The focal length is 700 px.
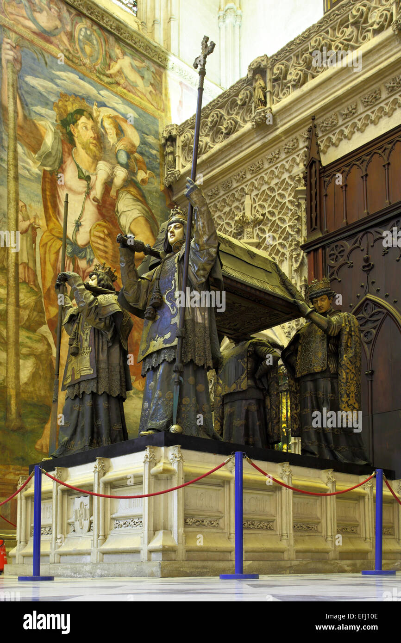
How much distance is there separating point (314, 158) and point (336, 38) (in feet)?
6.24

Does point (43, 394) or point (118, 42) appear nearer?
point (43, 394)

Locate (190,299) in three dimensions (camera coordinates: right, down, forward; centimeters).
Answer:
(-9, -20, 637)

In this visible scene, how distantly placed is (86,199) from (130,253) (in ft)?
21.3

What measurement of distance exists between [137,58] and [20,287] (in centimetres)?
606

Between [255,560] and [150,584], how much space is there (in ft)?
6.06

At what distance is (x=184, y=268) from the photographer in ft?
19.4

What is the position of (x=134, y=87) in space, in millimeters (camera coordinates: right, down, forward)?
(-1330, -4762, 14180)

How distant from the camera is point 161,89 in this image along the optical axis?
14.8m

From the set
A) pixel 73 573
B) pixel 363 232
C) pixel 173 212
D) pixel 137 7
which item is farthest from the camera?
pixel 137 7

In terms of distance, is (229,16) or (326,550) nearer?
(326,550)

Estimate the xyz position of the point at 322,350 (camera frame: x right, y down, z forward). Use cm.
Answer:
(137, 32, 782)

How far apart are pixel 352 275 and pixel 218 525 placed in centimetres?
553

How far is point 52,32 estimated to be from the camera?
1291cm

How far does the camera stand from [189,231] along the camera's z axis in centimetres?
600

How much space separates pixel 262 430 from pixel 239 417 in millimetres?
298

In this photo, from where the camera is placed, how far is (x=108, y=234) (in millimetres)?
12836

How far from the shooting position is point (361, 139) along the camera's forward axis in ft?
34.5

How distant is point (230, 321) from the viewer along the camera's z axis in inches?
319

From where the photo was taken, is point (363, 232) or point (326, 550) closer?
point (326, 550)

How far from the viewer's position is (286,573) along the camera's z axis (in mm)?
5621

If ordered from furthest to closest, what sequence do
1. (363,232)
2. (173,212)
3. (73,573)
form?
(363,232), (173,212), (73,573)

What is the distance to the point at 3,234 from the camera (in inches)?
441
